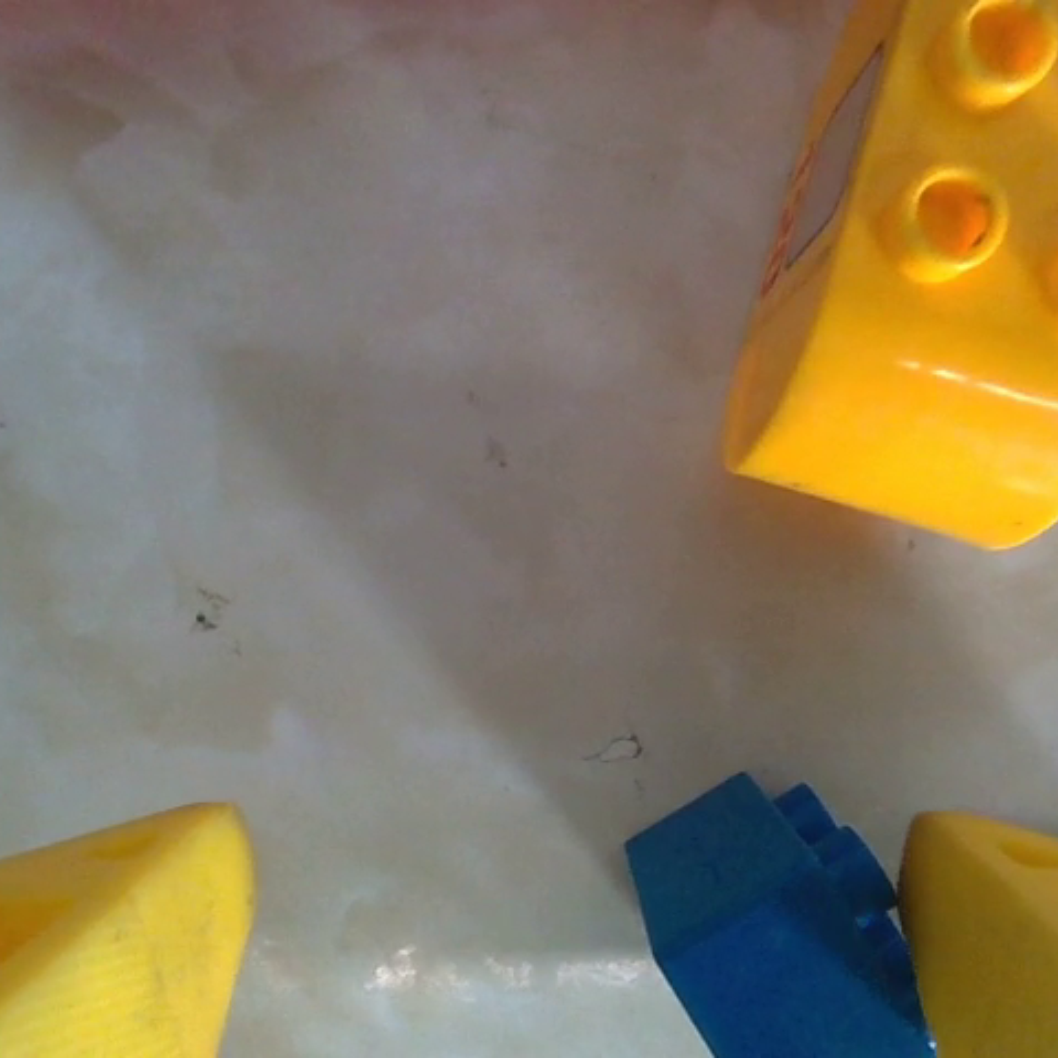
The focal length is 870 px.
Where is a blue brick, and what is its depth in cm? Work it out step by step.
Position in the image: (772, 929)
Edges: (658, 962), (893, 901)
Span in the image = sqrt((893 - 658)^2 + (962 - 901)^2) = 243 px
Actual span ≈ 2.6 cm
Depth = focal length * actual span / span in the image = 870 * 2.6 / 243 = 9.3 cm
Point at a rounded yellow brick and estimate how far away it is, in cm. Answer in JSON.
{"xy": [981, 265], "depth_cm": 7.7}
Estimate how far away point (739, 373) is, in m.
0.112
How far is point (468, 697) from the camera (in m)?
0.115
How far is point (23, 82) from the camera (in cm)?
11.3
